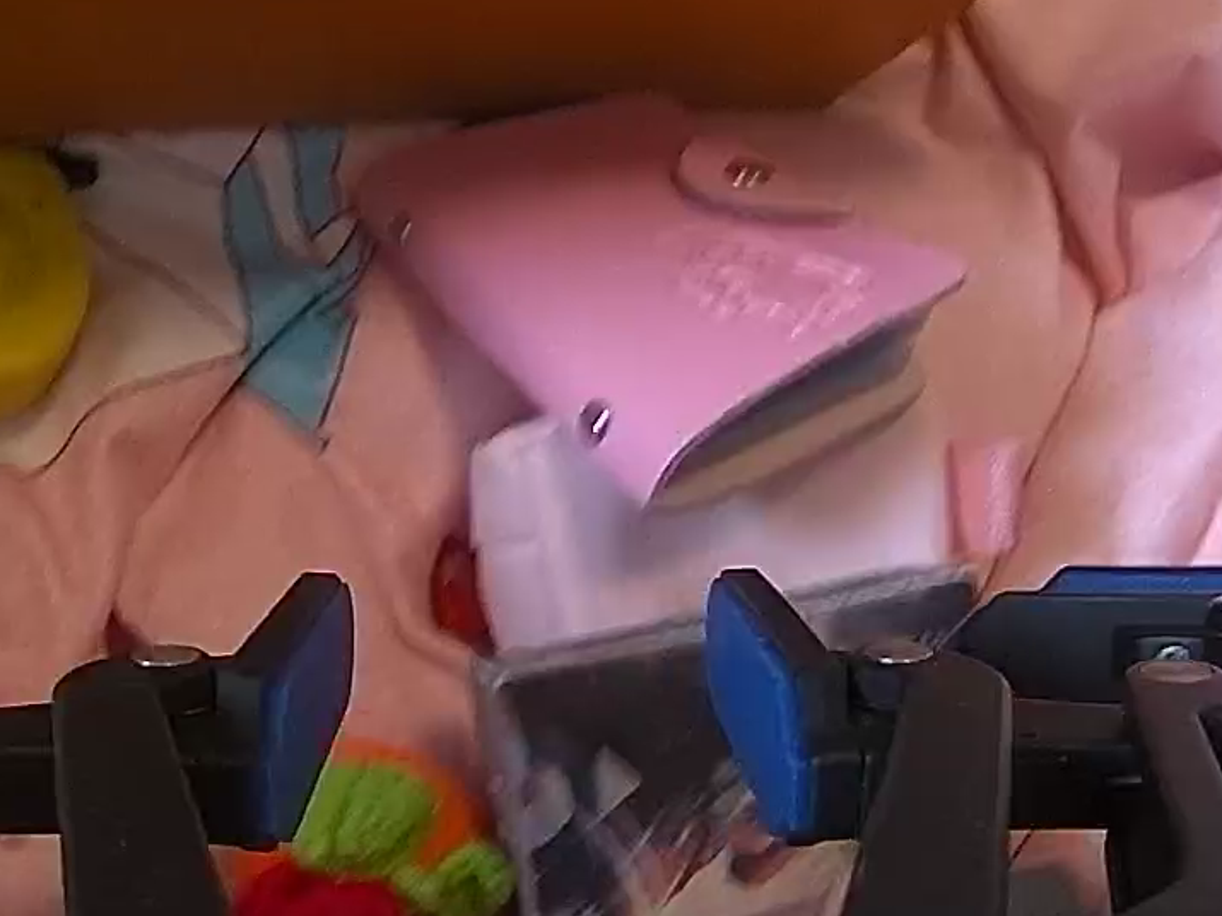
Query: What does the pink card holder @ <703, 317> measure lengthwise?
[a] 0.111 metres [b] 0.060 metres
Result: a
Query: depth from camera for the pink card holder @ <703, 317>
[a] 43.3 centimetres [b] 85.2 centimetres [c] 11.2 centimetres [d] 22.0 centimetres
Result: d
